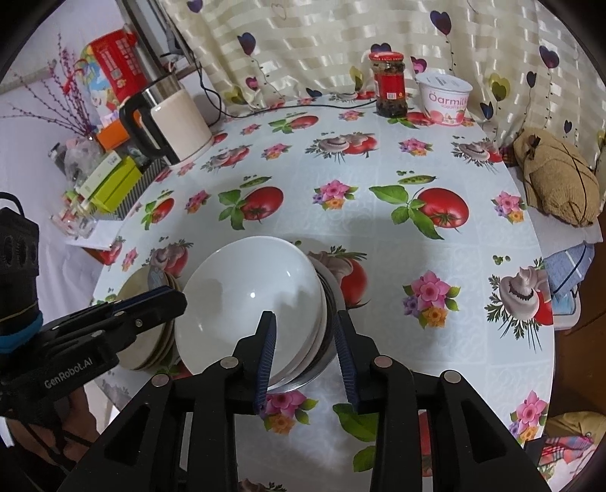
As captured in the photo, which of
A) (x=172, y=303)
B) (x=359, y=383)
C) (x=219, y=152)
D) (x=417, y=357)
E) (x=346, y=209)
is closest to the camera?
(x=359, y=383)

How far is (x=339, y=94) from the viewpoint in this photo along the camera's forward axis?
0.481 m

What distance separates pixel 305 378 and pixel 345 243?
150 millimetres

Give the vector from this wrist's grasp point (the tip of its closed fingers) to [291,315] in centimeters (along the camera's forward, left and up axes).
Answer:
(2.3, 0.9, -0.2)

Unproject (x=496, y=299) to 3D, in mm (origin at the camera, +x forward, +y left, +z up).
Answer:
(167, -190, -41)

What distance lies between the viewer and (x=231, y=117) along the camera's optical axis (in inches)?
23.60

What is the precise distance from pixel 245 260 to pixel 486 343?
0.223m

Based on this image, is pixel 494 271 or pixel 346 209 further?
pixel 346 209

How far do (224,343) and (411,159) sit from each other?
33.0 centimetres

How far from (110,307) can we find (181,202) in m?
0.319

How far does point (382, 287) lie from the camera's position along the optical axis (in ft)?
0.695

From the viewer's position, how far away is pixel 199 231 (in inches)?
13.03

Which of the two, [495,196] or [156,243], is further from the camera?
[156,243]

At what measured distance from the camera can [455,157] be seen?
0.276 metres

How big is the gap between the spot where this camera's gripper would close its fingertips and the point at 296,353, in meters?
0.019

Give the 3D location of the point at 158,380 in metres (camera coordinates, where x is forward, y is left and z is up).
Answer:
(0.062, 0.050, -0.043)

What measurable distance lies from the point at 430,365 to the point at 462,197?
0.205 meters

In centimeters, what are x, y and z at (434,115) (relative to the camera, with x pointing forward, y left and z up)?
(32.5, -24.8, 26.6)

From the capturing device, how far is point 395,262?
221 mm

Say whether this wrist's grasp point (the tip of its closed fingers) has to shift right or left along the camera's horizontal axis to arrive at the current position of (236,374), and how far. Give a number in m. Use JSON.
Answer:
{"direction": "left", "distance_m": 0.024}

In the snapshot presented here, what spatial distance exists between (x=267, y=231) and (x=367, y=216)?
124 mm

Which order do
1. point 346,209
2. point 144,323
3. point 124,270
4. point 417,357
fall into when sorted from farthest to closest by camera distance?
1. point 124,270
2. point 346,209
3. point 417,357
4. point 144,323

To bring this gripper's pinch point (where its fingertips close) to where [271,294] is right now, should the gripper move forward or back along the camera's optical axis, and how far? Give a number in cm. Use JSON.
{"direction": "forward", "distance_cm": 3.9}

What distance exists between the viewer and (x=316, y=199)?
0.973 feet

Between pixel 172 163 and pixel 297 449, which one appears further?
pixel 172 163

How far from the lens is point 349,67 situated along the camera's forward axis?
405mm

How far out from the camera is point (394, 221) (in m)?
0.246
